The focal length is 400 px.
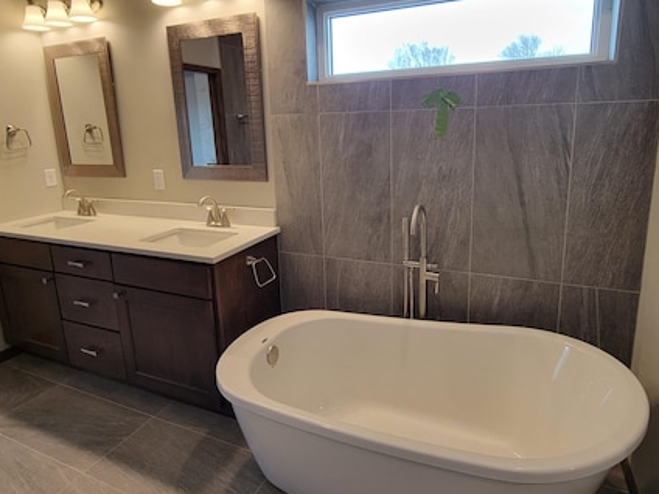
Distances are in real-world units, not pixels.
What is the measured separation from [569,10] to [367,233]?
50.7 inches

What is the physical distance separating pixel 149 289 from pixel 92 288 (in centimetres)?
43

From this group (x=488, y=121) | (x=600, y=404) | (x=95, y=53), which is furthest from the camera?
(x=95, y=53)

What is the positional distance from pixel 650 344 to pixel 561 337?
0.95 feet

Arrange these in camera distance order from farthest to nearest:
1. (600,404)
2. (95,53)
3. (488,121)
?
(95,53), (488,121), (600,404)

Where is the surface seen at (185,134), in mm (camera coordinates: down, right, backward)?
(-672, -841, -2340)

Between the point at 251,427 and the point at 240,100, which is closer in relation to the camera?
the point at 251,427

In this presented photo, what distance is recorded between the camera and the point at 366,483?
1.33 metres

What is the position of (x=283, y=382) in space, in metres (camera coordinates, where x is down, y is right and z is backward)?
(0.57, -0.19, -1.80)

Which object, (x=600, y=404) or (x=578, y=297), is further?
(x=578, y=297)

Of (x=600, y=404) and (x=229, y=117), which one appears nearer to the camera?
(x=600, y=404)

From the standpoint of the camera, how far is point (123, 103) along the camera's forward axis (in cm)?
250

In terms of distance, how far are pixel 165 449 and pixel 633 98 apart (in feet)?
7.91

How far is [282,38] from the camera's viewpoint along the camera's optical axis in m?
1.95

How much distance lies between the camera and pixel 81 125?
2.68 meters

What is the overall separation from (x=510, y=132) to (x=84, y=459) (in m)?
2.31

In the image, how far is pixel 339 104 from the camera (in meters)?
1.92

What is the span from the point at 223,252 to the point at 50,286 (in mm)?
1206

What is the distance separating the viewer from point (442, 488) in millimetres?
1190

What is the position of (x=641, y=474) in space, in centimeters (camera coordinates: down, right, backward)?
(83, 115, -155)

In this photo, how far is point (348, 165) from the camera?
1.98 m

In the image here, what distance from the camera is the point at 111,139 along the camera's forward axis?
2.58 metres

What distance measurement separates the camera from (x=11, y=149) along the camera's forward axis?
2.57 m
